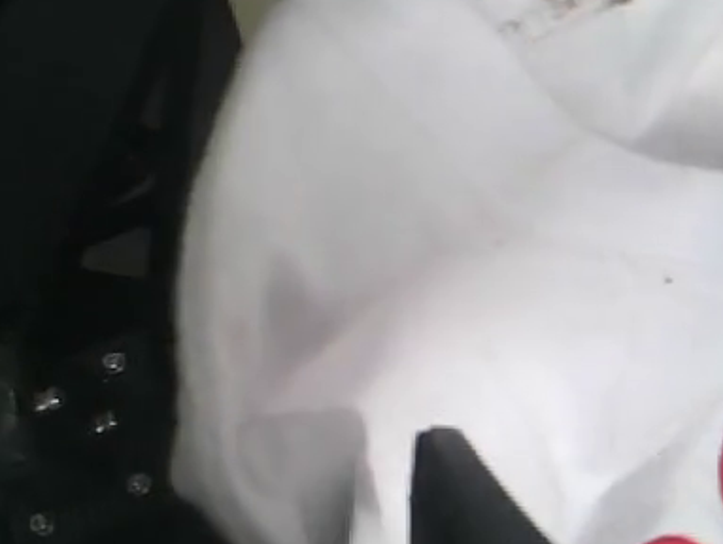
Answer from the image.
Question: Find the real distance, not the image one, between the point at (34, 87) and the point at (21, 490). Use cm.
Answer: It's about 23.9 centimetres.

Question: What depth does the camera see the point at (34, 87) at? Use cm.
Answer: 50.1 centimetres.

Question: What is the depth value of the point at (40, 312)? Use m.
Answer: 0.498 metres or so.

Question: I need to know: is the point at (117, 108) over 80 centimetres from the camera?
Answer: No

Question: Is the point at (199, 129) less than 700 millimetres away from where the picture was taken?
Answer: Yes

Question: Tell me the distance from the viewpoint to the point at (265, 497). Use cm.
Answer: Somewhere near 9.9 centimetres.

